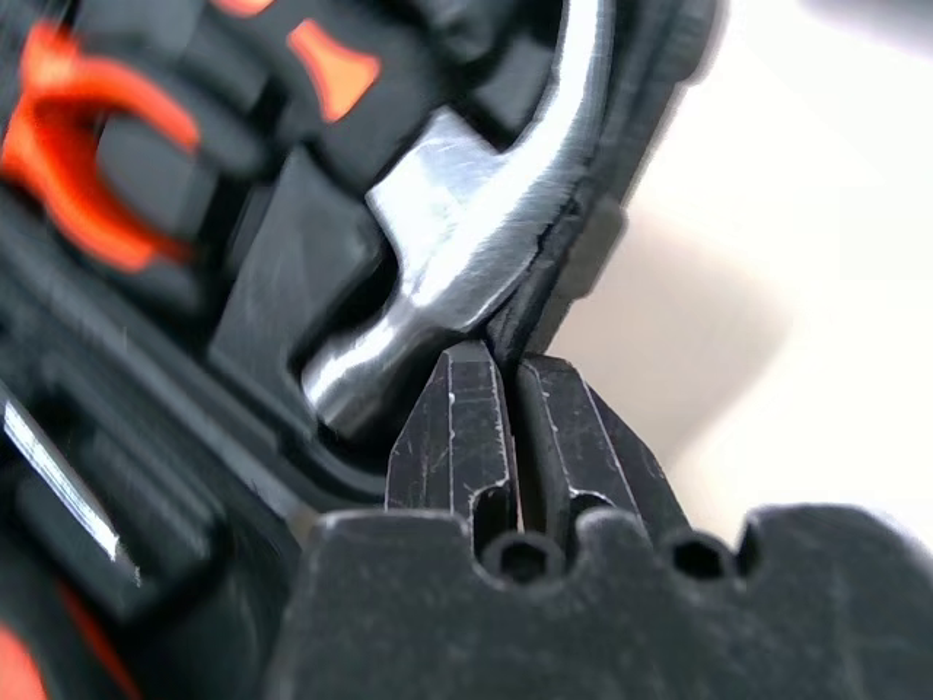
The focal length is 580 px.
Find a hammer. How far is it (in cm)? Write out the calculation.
Pixel: (474, 241)
Edges: (306, 397), (613, 46)
Size in pixels = √((613 - 306)² + (397 - 46)²) = 466 px
True size ≈ 8.6 cm
Depth = focal length × true size / size in pixels = 580 × 8.6 / 466 = 10.7 cm
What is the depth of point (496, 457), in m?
0.068
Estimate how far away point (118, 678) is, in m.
0.116
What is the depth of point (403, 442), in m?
0.076
